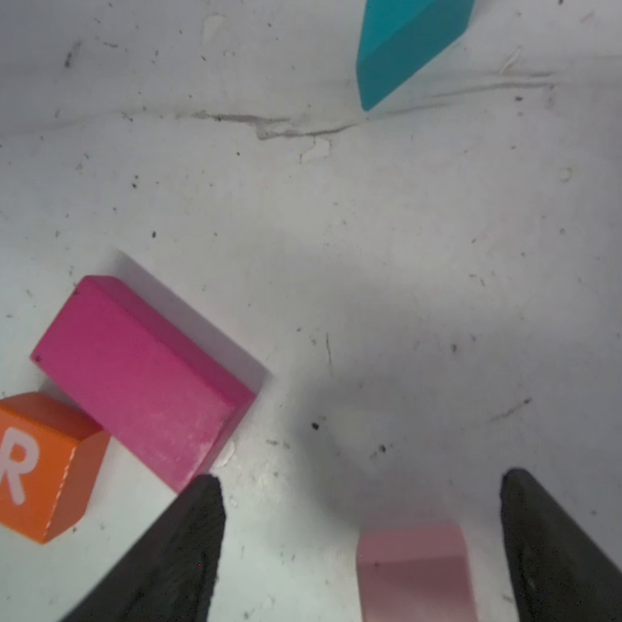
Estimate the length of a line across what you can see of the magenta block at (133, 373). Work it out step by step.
Real size: about 6.1 cm
Edges: (60, 311), (221, 447)
Size in the image = sqrt((221 - 60)^2 + (447 - 311)^2) = 211 px
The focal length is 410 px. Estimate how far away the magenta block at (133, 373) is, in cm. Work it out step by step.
Depth = focal length * real size / size in the image = 410 * 6.1 / 211 = 11.9 cm
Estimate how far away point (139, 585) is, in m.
0.063
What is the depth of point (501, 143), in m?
0.126
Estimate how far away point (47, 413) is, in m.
0.126
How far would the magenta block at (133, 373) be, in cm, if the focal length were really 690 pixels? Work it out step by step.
Depth = focal length * real size / size in the image = 690 * 6.1 / 211 = 19.9 cm
